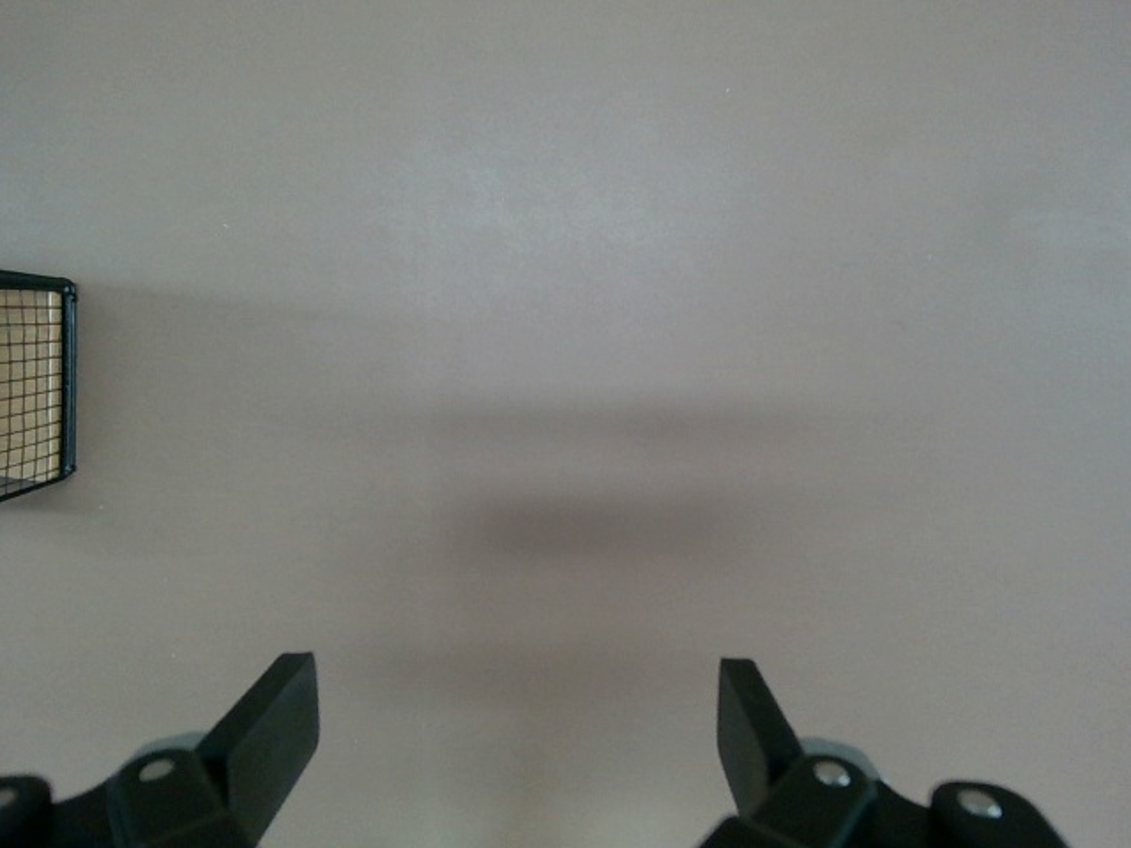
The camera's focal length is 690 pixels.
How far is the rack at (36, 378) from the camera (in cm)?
53.1
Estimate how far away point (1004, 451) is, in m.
0.55
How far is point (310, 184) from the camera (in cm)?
51.3
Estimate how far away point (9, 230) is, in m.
0.52
